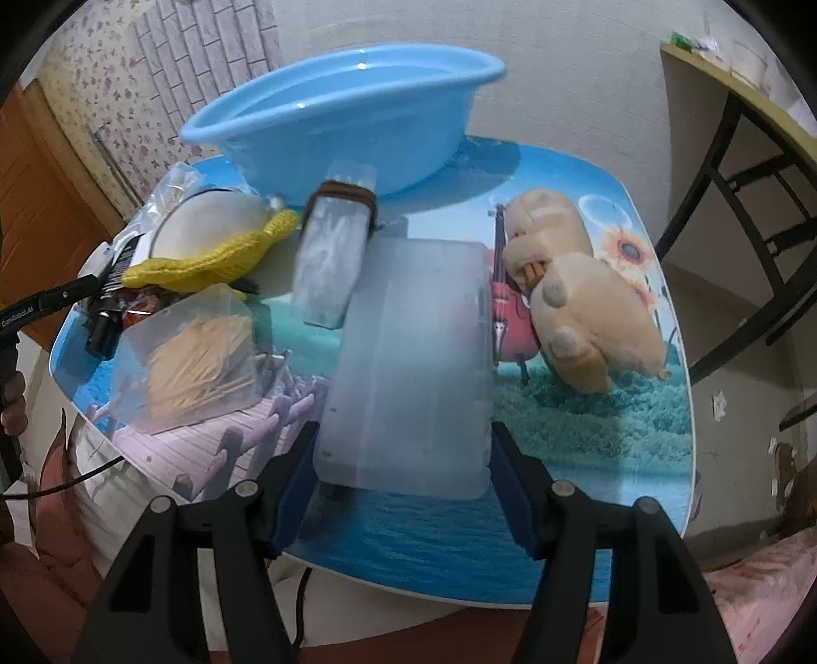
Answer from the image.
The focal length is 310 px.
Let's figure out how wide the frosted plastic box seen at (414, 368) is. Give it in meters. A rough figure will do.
~0.06 meters
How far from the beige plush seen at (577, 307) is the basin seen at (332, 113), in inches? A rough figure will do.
~6 inches
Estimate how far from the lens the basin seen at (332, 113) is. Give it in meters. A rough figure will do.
~0.12 meters
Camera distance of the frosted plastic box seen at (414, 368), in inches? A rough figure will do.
~5 inches
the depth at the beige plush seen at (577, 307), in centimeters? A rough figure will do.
~11 centimeters
